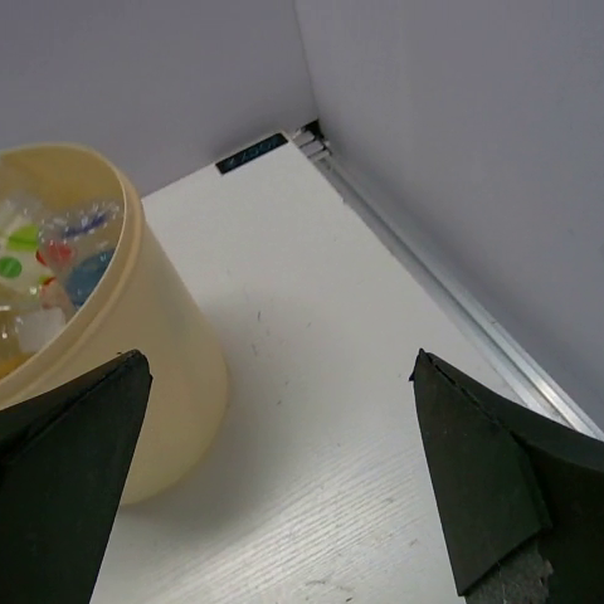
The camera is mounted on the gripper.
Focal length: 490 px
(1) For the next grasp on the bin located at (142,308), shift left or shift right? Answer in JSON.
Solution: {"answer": "left"}
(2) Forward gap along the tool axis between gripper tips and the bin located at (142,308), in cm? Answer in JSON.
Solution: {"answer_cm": 12.0}
